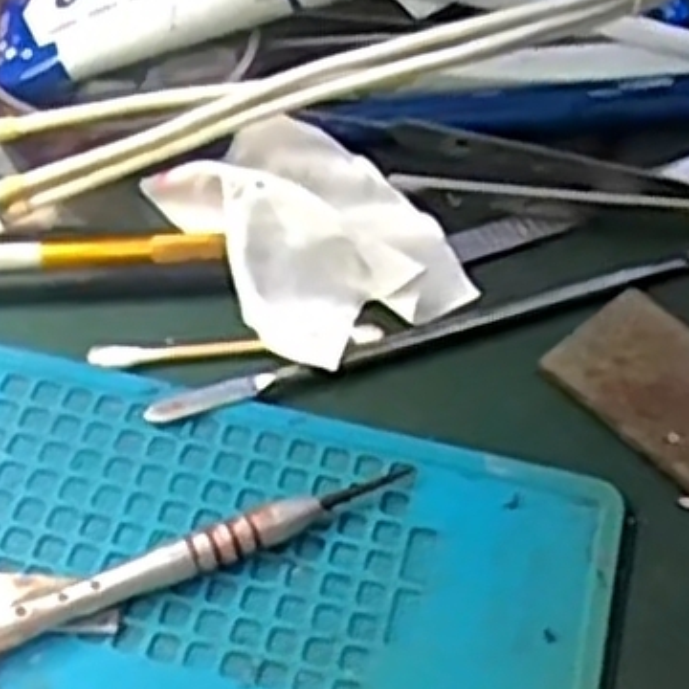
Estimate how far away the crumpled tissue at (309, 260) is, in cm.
33.0
